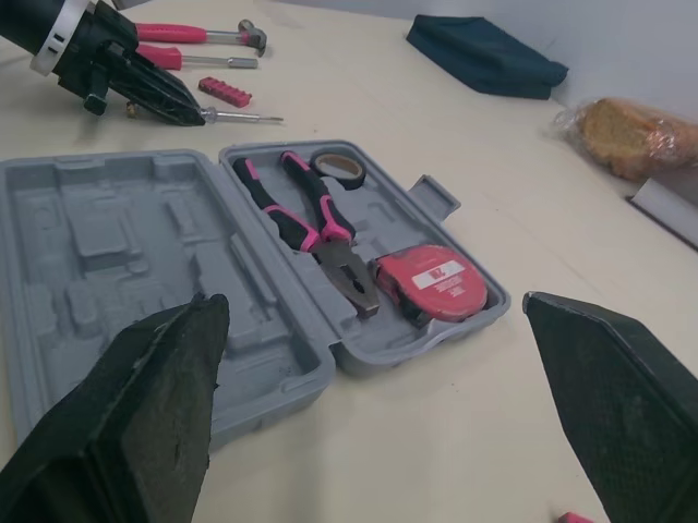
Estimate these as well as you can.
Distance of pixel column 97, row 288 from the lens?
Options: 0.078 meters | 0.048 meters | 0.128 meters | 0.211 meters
0.211 meters
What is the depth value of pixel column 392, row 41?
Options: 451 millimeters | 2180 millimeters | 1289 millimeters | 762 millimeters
762 millimeters
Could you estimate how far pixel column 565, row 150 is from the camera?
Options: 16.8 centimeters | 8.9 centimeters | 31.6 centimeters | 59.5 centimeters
59.5 centimeters
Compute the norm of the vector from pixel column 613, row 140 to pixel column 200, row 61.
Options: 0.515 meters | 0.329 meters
0.515 meters
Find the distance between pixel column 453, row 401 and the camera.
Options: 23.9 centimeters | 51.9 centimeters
23.9 centimeters
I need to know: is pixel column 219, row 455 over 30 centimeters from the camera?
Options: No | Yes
No
